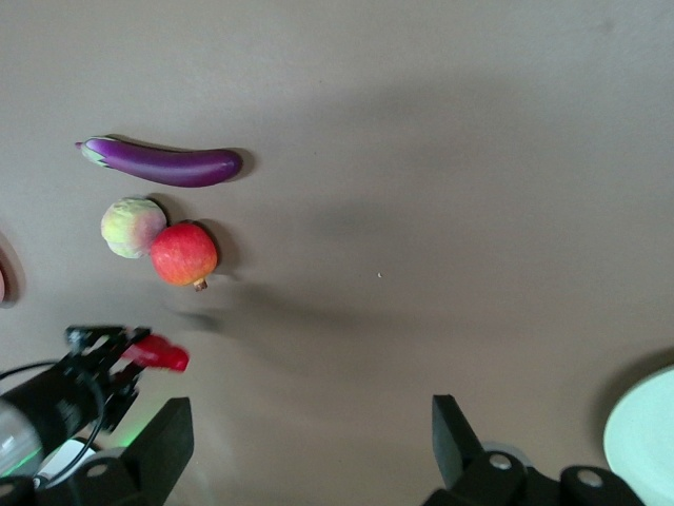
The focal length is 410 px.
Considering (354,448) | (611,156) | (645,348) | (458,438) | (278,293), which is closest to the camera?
(458,438)

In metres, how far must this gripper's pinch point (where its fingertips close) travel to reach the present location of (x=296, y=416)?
0.49

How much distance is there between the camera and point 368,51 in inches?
14.66

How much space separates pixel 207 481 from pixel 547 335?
0.70 meters

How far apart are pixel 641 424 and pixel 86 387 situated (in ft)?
1.92

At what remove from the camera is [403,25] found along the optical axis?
35.3 cm

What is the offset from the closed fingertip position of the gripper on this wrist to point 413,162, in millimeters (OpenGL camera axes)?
(83, 150, -236)

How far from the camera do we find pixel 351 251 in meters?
0.47

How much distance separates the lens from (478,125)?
365 millimetres

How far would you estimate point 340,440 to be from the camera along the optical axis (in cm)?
60.5

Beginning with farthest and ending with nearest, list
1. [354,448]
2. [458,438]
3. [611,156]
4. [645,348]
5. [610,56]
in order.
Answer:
[354,448], [645,348], [611,156], [610,56], [458,438]

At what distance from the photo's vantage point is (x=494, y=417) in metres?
0.49

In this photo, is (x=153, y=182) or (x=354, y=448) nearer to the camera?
(x=153, y=182)

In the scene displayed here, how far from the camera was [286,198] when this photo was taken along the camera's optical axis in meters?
0.47

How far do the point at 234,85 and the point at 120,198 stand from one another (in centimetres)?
25.5

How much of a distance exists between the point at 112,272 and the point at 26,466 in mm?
317

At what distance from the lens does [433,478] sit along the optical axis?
56.7cm

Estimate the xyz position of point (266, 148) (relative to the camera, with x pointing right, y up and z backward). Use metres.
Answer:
(-0.081, 0.118, -0.452)

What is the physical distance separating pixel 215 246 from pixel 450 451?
46.8 centimetres

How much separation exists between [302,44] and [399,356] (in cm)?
36.4

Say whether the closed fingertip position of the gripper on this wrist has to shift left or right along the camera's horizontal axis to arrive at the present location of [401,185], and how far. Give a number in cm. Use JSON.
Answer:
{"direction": "right", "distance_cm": 7.4}

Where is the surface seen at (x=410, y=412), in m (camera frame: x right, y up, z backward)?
(0.093, -0.207, -0.534)

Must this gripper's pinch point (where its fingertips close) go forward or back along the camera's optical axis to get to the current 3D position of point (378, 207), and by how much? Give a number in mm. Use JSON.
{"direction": "forward", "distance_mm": 269}

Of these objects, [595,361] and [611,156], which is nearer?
[611,156]

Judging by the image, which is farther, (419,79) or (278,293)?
(278,293)

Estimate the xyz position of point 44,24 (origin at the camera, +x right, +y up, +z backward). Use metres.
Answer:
(-0.356, 0.278, -0.489)

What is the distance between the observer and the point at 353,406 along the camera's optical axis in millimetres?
567
